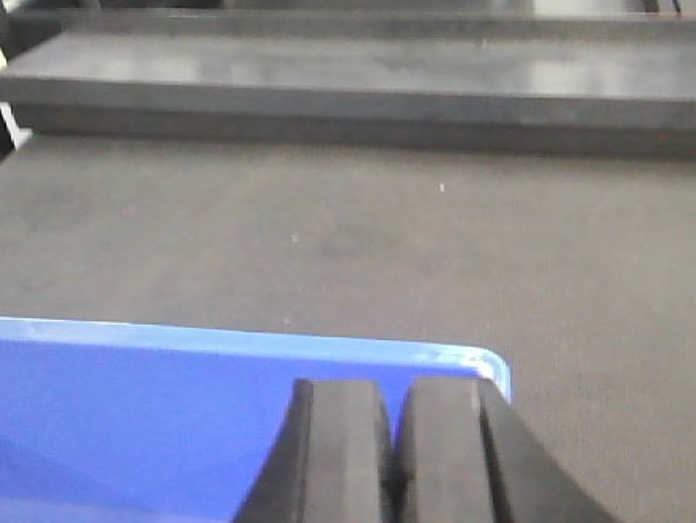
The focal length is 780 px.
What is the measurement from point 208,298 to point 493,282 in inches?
10.94

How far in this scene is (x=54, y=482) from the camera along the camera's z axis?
0.561 meters

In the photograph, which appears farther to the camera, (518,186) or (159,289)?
(518,186)

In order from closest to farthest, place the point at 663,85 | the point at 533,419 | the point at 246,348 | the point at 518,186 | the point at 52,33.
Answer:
the point at 246,348 → the point at 533,419 → the point at 518,186 → the point at 663,85 → the point at 52,33

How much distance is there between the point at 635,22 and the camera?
1.044 metres

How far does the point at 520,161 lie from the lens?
0.898 m

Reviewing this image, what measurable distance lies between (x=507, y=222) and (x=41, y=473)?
19.48 inches

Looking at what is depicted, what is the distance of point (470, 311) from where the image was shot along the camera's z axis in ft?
2.358

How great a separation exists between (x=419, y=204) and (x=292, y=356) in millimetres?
441

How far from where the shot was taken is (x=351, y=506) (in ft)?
0.272

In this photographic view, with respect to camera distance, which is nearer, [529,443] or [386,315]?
[529,443]

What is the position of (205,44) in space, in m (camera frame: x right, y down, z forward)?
(-0.214, -0.326, 1.167)

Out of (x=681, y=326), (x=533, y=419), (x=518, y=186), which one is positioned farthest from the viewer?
(x=518, y=186)

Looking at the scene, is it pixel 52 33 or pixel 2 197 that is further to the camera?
pixel 52 33

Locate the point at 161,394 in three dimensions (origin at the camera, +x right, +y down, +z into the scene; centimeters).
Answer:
(-11.2, 8.0, 48.2)

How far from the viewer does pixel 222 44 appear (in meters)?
1.161

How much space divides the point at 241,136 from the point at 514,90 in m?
0.359

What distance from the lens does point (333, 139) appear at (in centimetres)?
99.1

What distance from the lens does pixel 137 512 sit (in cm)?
56.4

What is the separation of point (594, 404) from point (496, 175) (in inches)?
13.29

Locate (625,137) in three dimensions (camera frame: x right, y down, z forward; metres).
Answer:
(0.308, -0.137, 0.848)

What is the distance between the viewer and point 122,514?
565 mm

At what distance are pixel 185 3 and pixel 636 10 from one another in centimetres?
80.9
